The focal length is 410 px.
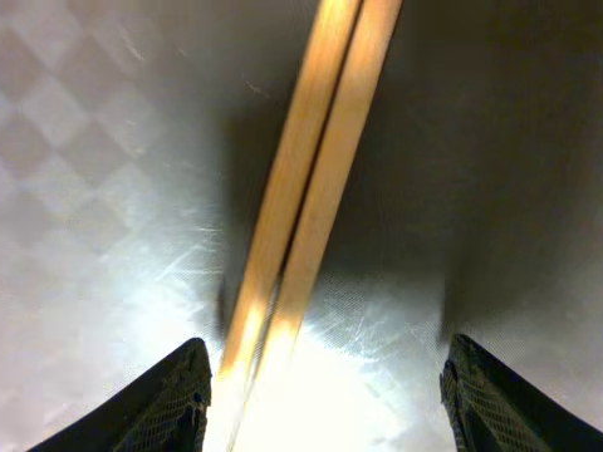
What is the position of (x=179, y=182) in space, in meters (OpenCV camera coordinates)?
(-0.029, -0.010, 0.099)

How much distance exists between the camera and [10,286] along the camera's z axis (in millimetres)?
111

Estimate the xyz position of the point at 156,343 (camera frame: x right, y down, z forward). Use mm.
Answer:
(-39, 32, 112)

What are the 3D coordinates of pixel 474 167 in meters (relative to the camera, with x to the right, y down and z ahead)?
(0.040, -0.013, 0.091)

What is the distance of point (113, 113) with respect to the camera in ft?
0.31

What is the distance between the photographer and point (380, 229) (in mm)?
97

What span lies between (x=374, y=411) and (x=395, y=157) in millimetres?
69

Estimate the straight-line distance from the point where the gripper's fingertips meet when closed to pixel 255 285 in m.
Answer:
0.03

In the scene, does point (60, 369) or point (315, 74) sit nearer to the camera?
point (315, 74)

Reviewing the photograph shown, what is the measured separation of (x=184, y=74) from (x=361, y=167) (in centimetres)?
4.5

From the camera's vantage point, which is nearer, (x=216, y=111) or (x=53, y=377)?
(x=216, y=111)

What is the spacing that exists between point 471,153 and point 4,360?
0.14 m

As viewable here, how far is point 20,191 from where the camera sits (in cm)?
10.3

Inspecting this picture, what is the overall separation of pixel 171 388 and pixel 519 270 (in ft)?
0.27

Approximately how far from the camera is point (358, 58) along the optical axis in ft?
0.28

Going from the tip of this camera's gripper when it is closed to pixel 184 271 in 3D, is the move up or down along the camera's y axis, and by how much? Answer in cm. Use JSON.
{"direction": "up", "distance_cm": 2.3}

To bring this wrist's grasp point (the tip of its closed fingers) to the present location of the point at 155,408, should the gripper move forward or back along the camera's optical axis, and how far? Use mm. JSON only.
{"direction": "back", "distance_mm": 29}

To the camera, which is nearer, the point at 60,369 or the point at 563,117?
the point at 563,117

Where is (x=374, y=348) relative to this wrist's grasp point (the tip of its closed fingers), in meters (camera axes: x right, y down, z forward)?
(0.015, -0.002, 0.011)

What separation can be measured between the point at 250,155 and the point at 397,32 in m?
0.04

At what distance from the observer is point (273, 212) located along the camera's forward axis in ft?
0.31

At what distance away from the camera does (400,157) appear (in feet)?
0.30

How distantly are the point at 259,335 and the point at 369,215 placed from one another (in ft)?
0.13

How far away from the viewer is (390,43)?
85 mm

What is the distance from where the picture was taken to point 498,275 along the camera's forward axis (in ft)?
0.32
